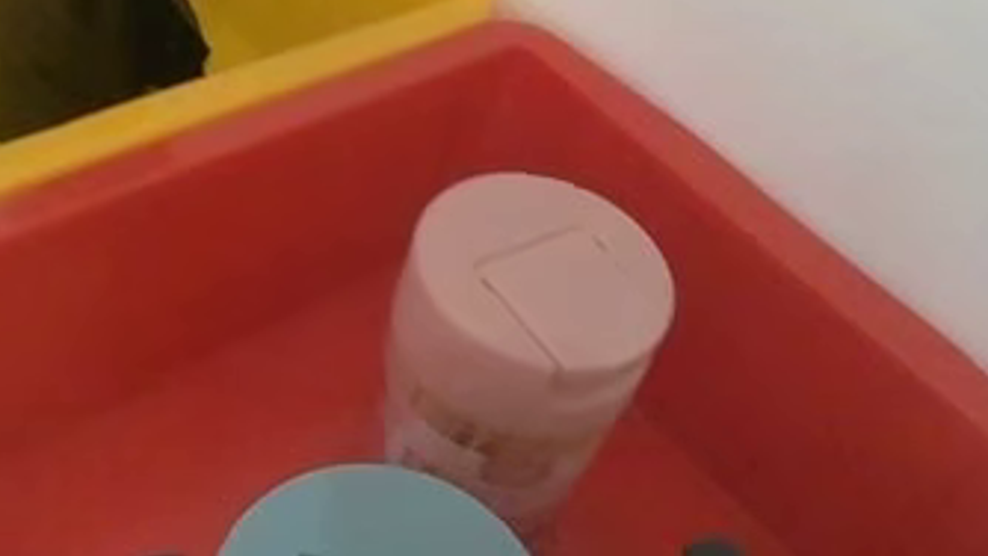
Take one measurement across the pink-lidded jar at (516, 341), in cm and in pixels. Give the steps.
Real span ≈ 4.6 cm
Opposite edges: (402, 282), (630, 400)
Span in the image = sqrt((630 - 402)^2 + (400 - 282)^2) = 257 px
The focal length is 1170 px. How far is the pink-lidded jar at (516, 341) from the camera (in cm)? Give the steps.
Distance = focal length * real span / span in the image = 1170 * 4.6 / 257 = 20.9 cm
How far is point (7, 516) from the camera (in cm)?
24.3
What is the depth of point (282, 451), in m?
0.27
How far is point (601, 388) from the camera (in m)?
0.20
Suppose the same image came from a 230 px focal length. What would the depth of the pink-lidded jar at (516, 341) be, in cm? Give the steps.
Distance = focal length * real span / span in the image = 230 * 4.6 / 257 = 4.1 cm
